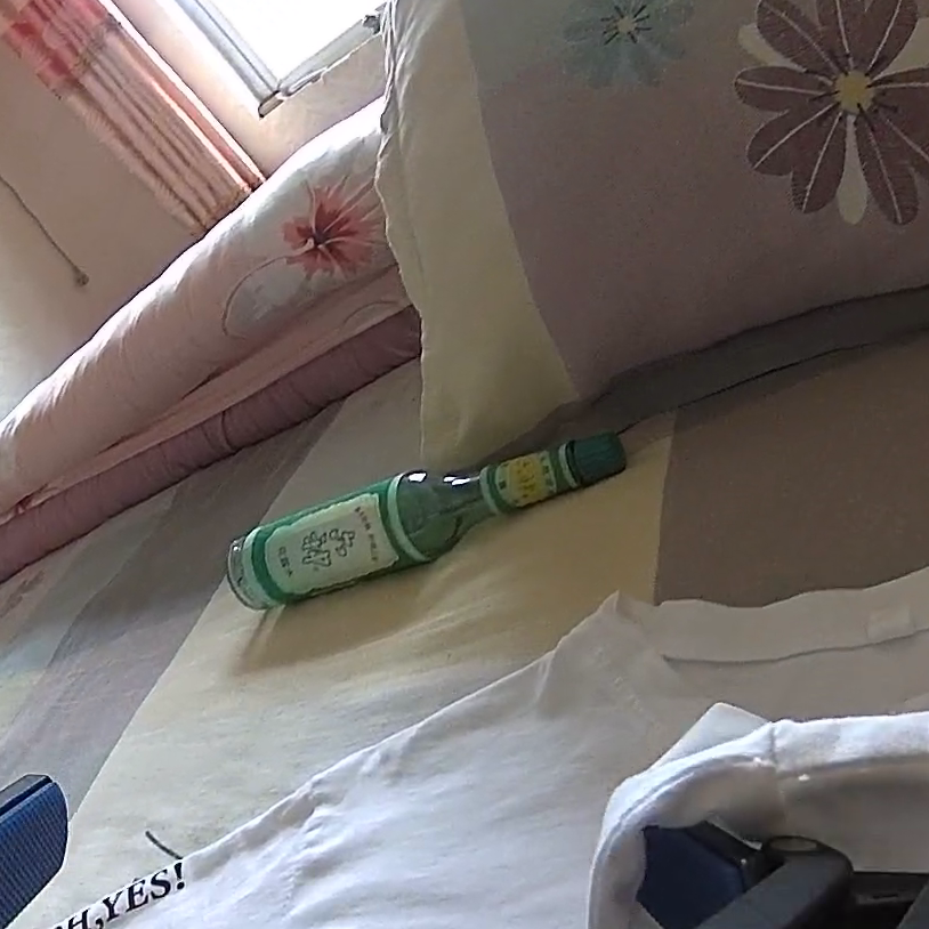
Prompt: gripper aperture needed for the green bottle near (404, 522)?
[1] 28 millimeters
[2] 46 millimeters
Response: [2] 46 millimeters

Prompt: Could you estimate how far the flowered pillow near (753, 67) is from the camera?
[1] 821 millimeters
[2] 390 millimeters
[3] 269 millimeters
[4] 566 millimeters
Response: [3] 269 millimeters

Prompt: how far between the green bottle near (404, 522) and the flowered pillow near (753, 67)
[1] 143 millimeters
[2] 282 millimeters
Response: [2] 282 millimeters

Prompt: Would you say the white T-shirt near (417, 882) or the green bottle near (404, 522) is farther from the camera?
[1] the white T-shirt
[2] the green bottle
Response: [2] the green bottle

